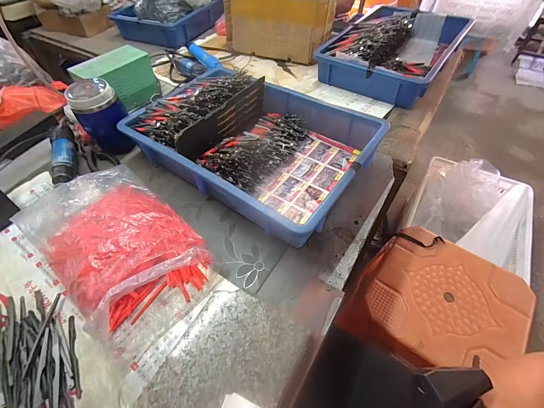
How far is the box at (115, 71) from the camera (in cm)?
64.3
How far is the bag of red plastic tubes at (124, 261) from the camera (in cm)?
38.7
